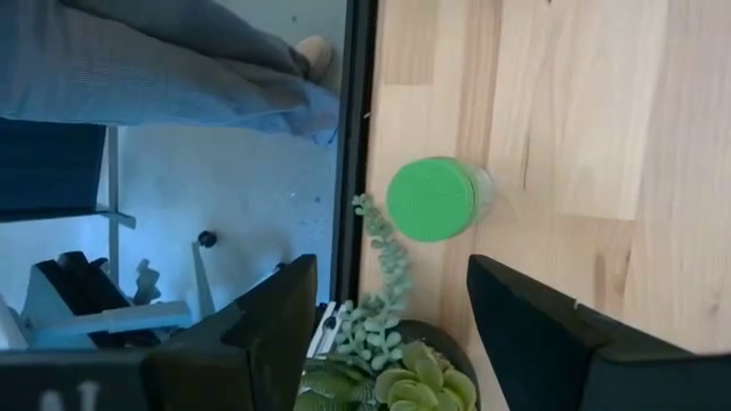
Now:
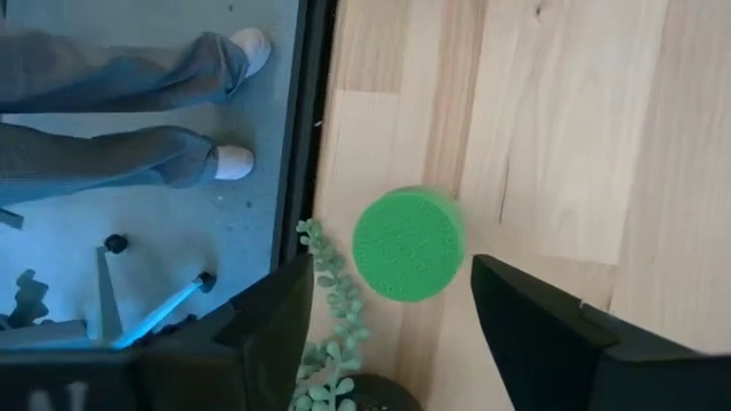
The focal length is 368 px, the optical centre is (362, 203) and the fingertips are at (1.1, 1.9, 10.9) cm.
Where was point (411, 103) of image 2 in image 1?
[442, 90]
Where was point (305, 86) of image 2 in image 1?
[354, 84]
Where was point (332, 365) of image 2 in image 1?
[383, 308]
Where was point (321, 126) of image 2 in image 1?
[369, 117]
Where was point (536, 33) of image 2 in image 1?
[548, 19]
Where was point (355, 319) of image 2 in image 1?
[401, 273]
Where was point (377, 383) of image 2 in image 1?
[421, 326]
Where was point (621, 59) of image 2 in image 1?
[630, 33]
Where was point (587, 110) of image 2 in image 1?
[599, 82]
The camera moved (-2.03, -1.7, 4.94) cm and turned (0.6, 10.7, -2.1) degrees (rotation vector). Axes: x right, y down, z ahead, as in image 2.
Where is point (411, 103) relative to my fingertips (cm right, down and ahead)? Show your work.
Match in image 1: (442, 90)
Lens distortion: small
Corrected for the turn = (442, 90) rotated by (-0.6, -10.7, 2.1) degrees = (376, 98)
Disparity in x = 376 - 411 = -35 px
Pixels from centre = 376 - 362 = 14 px
Depth = (focal length × move right - pixels from centre × move ahead) / disparity = (368 × (-2.03) - 14 × 4.94) / (-35) = (-747.04 - 69.16) / (-35) = -816.2 / (-35) = 23.3 cm
Right of the camera = (x - centre x) × depth / focal length = (411 - 362) × 23.3 / 368 = 3.1 cm
Down from the camera = (y - centre y) × depth / focal length = (103 - 203) × 23.3 / 368 = -6.3 cm
Offset = (right, down, depth) - fingertips = (3.1, -6.3, 23.3) - (1.1, 1.9, 10.9) = (2.0, -8.2, 12.4) cm
Between the fingers? no
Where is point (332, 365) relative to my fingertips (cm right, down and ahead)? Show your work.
Match in image 1: (383, 308)
Lens distortion: small
Corrected for the turn = (383, 308) rotated by (-0.6, -10.7, 2.1) degrees = (310, 312)
Disparity in y = 312 - 365 = -53 px
Pixels from centre = 312 - 203 = 109 px
Depth = (focal length × move down - pixels from centre × move ahead) / disparity = (368 × (-1.7) - 109 × 4.94) / (-53) = (-625.6 - 538.46) / (-53) = -1164.06 / (-53) = 22.0 cm
Right of the camera = (x - centre x) × depth / focal length = (332 - 362) × 22.0 / 368 = -1.8 cm
Down from the camera = (y - centre y) × depth / focal length = (365 - 203) × 22.0 / 368 = 9.7 cm
Offset = (right, down, depth) - fingertips = (-1.8, 9.7, 22.0) - (1.1, 1.9, 10.9) = (-2.9, 7.8, 11.1) cm
Between the fingers? no
